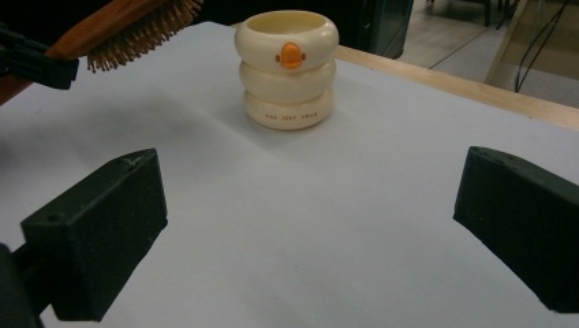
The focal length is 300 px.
In the comparison between point (217, 135) and the bristles at (141, 34), the closer to the camera is the bristles at (141, 34).
Between point (512, 123) and point (563, 227), the one lying at greater depth is point (512, 123).
Seen from the camera, point (266, 135) lies at a depth of 31.5 centimeters.
The straight-line distance between point (111, 250) and the bristles at (141, 34) is 24.4 centimeters.
Point (68, 86) has a depth from the camera of 26.7 centimeters.
The estimated depth of point (111, 250) from the camera is 6.5 centimeters.
